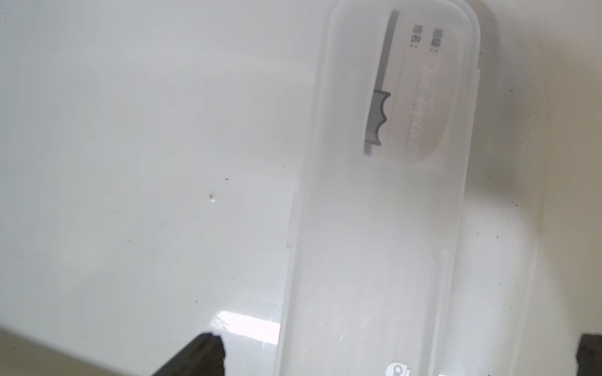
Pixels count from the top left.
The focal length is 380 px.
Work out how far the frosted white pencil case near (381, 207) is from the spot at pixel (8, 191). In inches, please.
8.3
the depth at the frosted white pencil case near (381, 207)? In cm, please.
17.2
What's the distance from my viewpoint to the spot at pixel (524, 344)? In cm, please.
16.7
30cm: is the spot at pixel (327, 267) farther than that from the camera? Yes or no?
no
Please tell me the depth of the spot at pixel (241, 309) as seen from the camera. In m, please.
0.212
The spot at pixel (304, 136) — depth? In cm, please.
19.2
